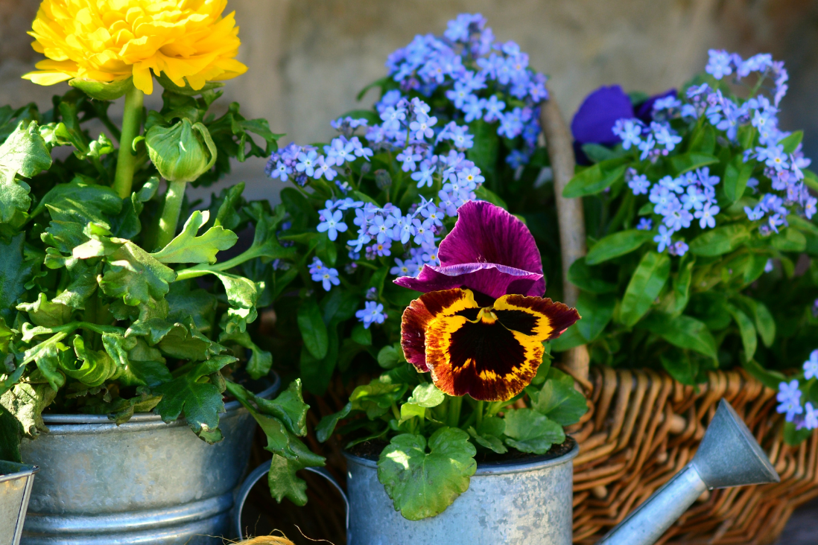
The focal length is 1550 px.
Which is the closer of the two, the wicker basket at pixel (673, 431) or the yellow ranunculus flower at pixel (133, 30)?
The closer one is the yellow ranunculus flower.
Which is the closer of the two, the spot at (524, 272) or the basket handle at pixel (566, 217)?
The closer one is the spot at (524, 272).
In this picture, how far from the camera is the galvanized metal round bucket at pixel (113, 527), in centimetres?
Maybe 67.9 centimetres.
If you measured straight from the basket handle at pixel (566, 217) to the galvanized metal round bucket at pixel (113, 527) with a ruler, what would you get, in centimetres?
Estimated: 26.5 centimetres.
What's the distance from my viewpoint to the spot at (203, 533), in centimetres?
Depth: 70.9 centimetres.
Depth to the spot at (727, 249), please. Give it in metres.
It's roughly 0.741 metres from the lens.
